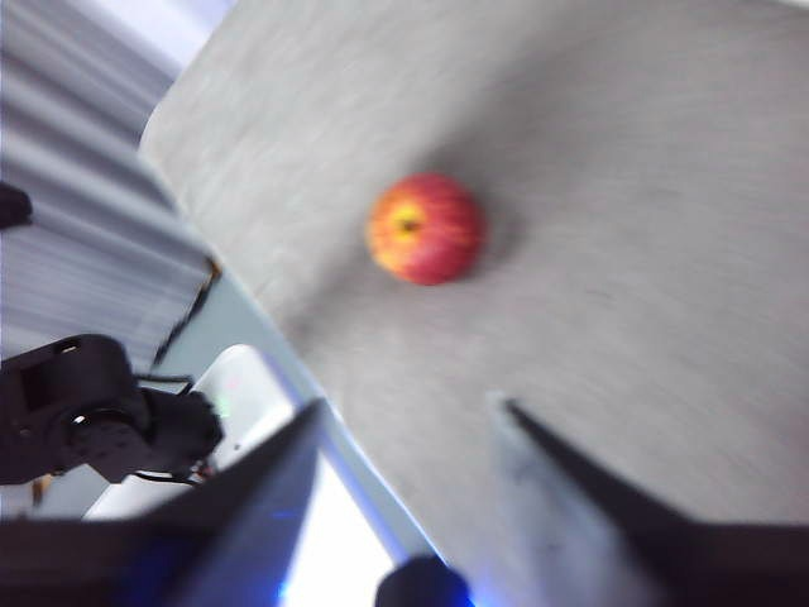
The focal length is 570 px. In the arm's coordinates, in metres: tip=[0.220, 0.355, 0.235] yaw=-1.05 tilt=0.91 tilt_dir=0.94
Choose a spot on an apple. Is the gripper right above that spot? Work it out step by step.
Apple: pixel (426, 228)
Going straight down, the gripper lands at: (598, 501)
Offset right in the picture ≈ -0.072 m
Offset up in the picture ≈ 0.158 m
Picture right, in the arm's axes = (cos(yaw), sin(yaw)) = (cos(-1.05), sin(-1.05)) = (0.498, -0.867)
Picture up, in the arm's axes = (-sin(yaw), cos(yaw)) = (0.867, 0.498)
Move = offset right × picture right + offset up × picture up = -0.072 × (0.498, -0.867) + 0.158 × (0.867, 0.498) = (0.101, 0.141) m
Target = tip + move = (0.220, 0.355) + (0.101, 0.141) = (0.321, 0.496) m
Distance to move = √(0.101² + 0.141²) = 0.173 m
Lined up (within 0.02 m)? 0.173 ≥ 0.02, so no
